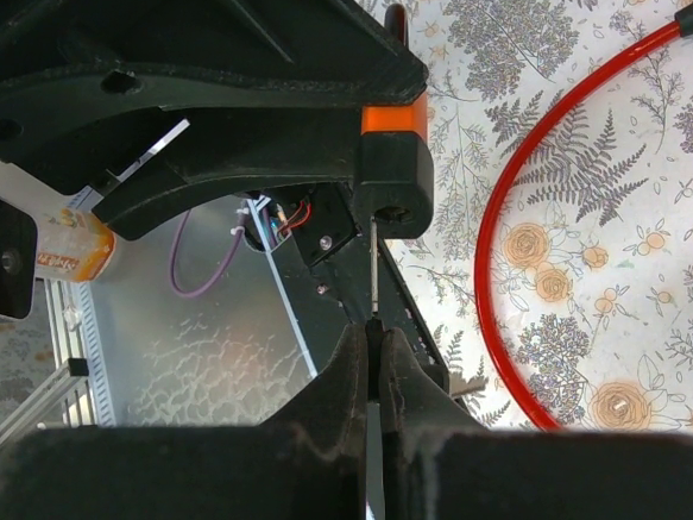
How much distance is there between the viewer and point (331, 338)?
52.5 centimetres

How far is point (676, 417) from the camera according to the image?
34.0 centimetres

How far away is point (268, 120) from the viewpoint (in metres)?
0.192

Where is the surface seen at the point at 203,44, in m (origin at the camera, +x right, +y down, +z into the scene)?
(-0.039, -0.060, 0.147)

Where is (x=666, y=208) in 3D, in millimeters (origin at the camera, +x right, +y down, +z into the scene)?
(240, -39, 370)

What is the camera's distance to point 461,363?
441 mm

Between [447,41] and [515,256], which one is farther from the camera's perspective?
[447,41]

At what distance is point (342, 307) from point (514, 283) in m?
0.177

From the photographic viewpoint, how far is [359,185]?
0.464ft

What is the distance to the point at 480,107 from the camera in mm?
479

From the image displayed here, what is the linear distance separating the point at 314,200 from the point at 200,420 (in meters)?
0.295

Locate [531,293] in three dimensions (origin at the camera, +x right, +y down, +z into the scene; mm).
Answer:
(154, 28, 417)

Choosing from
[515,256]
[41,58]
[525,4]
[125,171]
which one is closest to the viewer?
[41,58]

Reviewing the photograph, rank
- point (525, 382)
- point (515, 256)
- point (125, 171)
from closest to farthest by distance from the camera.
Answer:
point (125, 171) → point (525, 382) → point (515, 256)

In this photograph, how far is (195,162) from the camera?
0.633 ft

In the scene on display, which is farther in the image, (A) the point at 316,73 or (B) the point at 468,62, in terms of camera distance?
(B) the point at 468,62

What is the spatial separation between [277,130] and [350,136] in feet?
0.090

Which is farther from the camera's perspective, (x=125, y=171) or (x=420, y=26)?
(x=420, y=26)

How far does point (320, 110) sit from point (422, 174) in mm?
65

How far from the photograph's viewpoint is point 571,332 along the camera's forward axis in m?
0.392

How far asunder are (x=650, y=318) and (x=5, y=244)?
388 millimetres

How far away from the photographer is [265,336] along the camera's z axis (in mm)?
581

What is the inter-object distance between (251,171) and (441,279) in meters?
0.308
